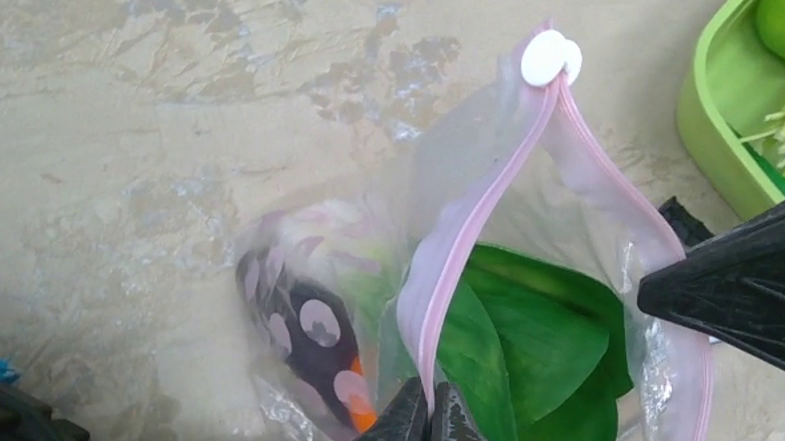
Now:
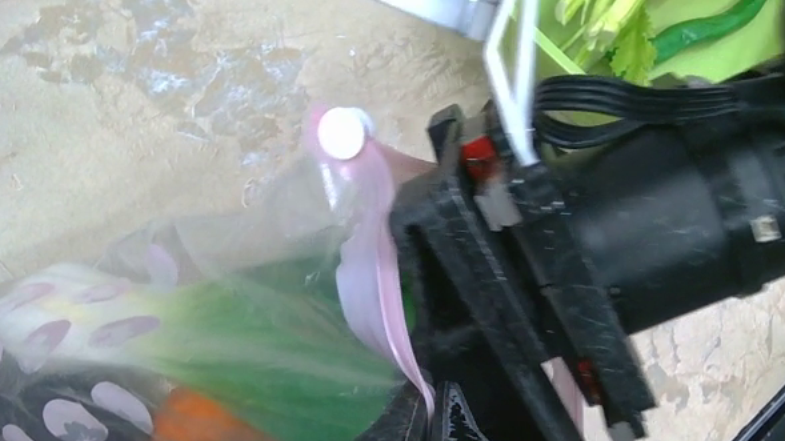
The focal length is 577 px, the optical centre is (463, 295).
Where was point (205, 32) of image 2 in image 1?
[447, 98]
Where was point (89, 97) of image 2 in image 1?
[348, 134]
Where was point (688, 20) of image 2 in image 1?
out of view
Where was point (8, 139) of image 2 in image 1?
[283, 155]
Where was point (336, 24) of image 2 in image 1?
hidden
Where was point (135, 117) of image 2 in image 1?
[377, 156]
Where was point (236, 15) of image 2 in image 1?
[473, 88]
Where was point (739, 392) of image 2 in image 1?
out of view
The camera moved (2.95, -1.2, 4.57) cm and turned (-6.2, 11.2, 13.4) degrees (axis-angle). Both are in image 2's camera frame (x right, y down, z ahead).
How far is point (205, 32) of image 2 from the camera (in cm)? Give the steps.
In image 1: (447, 98)
Lens distortion: small
Without the rotation = (447, 98) rotated by (6.2, -11.2, -13.4) degrees = (272, 41)
Shift in x = 272 − 205 = 67 px
Pixels from centre = 272 − 463 = -191 px
Depth = (focal length × move right − pixels from centre × move ahead) / shift = (577 × 2.95 − (-191) × 4.57) / 67 = (1702.15 − (-872.87)) / 67 = 2575.02 / 67 = 38.4 cm
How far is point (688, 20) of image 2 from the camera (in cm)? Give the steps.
In image 1: out of view, so can't triangulate
Depth ≈ 47.2 cm
